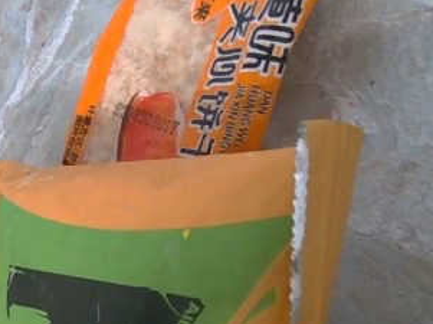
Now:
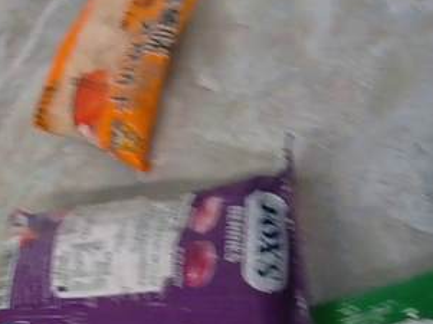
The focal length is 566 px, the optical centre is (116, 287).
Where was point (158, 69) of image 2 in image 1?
[265, 100]
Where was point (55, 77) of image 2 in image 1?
[91, 98]
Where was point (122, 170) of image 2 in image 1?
hidden
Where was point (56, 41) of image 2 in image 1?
[101, 23]
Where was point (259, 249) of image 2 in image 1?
out of view
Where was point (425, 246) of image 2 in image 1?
out of view
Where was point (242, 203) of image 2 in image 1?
out of view
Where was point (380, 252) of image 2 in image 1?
out of view
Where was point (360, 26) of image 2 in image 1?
out of view
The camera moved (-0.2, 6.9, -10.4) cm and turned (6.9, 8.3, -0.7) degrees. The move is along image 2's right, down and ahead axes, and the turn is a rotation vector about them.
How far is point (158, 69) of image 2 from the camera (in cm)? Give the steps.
In image 1: (265, 100)
Lens distortion: small
Corrected for the turn = (265, 100) rotated by (-6.9, -8.3, 0.7) degrees = (178, 178)
Parallax in y = 178 - 69 = 109 px
Pixels from centre = 178 - 287 = -109 px
Depth = (focal length * move down - pixels from centre * move ahead) / parallax = (566 * 6.9 - (-109) * (-10.4)) / 109 = (3905.4 - 1133.6) / 109 = 2771.8 / 109 = 25.4 cm
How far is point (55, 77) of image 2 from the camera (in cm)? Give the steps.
In image 1: (91, 98)
Lens distortion: small
Corrected for the turn = (91, 98) rotated by (-6.9, -8.3, 0.7) degrees = (12, 168)
Parallax in y = 168 - 77 = 91 px
Pixels from centre = 168 - 287 = -119 px
Depth = (focal length * move down - pixels from centre * move ahead) / parallax = (566 * 6.9 - (-119) * (-10.4)) / 91 = (3905.4 - 1237.6) / 91 = 2667.8 / 91 = 29.3 cm
